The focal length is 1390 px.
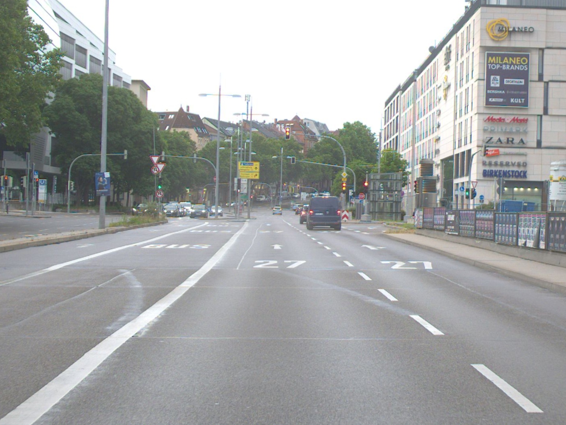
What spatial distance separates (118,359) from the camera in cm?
1373

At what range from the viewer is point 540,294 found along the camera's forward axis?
25.0 m

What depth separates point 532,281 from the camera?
28488mm

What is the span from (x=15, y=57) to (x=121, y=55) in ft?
32.2

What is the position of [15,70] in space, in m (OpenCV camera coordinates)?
(-15.28, -8.04, 79.80)

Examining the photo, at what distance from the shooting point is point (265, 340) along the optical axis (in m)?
15.7

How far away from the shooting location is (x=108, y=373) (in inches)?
500

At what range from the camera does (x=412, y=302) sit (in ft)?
73.4

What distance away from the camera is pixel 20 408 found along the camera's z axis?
1040cm

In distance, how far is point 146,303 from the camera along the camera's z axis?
21782 mm

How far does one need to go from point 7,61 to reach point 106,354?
68.2 metres

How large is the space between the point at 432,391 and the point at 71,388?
3.01 meters

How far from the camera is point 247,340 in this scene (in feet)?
52.4

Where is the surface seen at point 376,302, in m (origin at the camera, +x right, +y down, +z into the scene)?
(1.48, 1.41, 21.98)

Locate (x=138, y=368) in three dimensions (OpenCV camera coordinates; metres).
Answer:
(-1.35, 1.45, 13.00)
